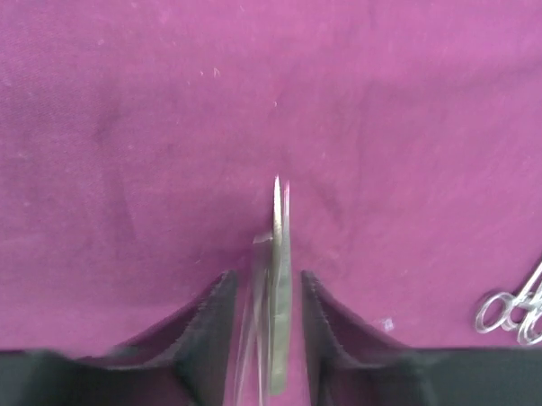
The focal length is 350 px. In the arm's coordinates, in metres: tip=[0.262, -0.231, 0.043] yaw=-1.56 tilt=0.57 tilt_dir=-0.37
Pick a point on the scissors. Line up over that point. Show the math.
Scissors: pixel (537, 303)
Going straight down, the gripper lands at: (257, 250)
Offset right in the picture: about 0.193 m
Offset up in the picture: about -0.059 m
Picture right, in the arm's axes = (cos(yaw), sin(yaw)) = (cos(-1.56), sin(-1.56)) = (0.011, -1.000)
Picture up, in the arm's axes = (-sin(yaw), cos(yaw)) = (1.000, 0.011)
Move = offset right * picture right + offset up * picture up = 0.193 * (0.011, -1.000) + (-0.059) * (1.000, 0.011) = (-0.057, -0.194) m
Goal = tip + move = (0.262, -0.231) + (-0.057, -0.194) = (0.205, -0.425) m
Length of the move = sqrt((-0.057)^2 + (-0.194)^2) = 0.202 m
Lined up to begin with (within 0.02 m)? 0.202 >= 0.02, so no
